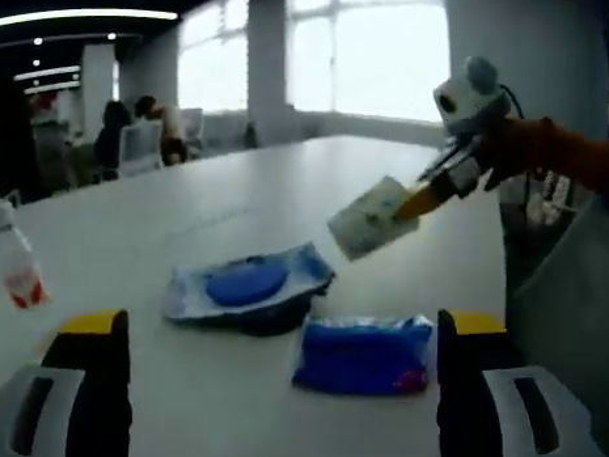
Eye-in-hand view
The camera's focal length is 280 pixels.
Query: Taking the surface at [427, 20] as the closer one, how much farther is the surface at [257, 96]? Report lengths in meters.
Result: 1.30 metres
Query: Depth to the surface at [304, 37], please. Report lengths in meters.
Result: 2.37 metres
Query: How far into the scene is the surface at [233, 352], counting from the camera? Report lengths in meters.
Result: 0.27 metres
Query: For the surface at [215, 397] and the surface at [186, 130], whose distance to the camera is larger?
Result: The surface at [186, 130]
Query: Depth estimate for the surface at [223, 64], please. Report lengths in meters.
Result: 3.14 metres
